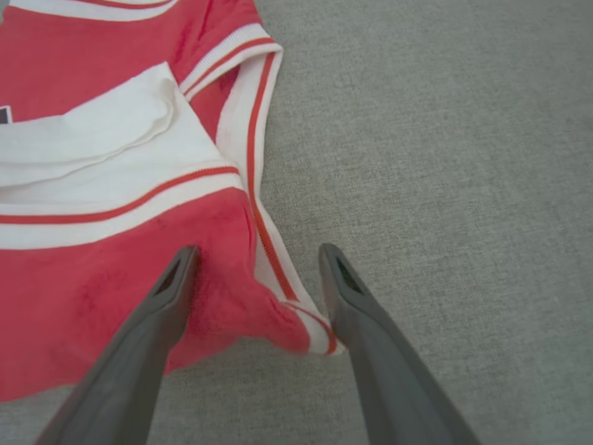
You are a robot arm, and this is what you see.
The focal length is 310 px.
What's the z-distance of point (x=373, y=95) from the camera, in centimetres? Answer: 15.9 centimetres.
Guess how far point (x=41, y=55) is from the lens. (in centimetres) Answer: 17.4 centimetres.
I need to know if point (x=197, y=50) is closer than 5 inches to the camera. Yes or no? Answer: No.
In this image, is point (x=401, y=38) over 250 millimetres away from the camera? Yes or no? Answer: No.
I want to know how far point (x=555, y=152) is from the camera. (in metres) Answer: 0.149 metres.
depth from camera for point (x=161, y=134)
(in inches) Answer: 5.6 inches.
